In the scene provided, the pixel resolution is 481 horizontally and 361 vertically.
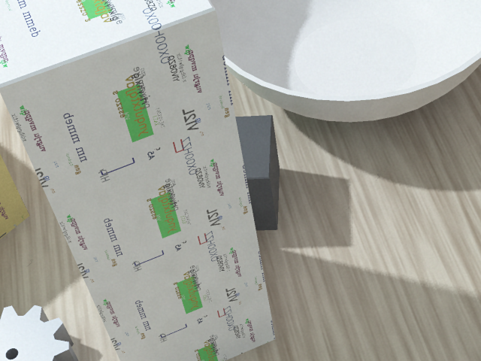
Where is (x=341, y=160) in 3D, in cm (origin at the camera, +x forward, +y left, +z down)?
(49.4, -5.4, -1.1)

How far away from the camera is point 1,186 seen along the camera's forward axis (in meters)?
0.468

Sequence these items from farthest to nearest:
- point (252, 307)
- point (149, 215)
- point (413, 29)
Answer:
1. point (413, 29)
2. point (252, 307)
3. point (149, 215)

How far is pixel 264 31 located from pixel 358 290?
0.603 ft

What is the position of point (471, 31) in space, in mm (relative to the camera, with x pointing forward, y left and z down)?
(514, -129, -83)

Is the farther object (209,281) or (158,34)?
(209,281)

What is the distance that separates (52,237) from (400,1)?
251mm

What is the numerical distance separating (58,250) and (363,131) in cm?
17.6

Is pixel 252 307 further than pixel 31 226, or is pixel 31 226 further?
pixel 31 226

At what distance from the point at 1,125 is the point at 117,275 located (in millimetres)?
226

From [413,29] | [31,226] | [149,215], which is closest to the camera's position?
[149,215]

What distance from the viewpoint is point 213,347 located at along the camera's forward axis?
0.412 m

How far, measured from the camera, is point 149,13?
11.05 inches

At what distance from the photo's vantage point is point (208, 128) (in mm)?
313

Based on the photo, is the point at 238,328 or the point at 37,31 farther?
the point at 238,328

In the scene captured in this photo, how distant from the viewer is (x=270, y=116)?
1.520 ft

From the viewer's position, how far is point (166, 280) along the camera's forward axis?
1.193 ft

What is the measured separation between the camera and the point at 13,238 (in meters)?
0.487

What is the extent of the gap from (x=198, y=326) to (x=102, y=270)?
67 mm

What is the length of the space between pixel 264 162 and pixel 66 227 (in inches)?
5.73

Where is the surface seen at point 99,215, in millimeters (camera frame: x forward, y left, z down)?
(323, 49, 12)

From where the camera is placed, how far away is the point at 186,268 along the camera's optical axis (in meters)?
0.364

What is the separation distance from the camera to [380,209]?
470 mm
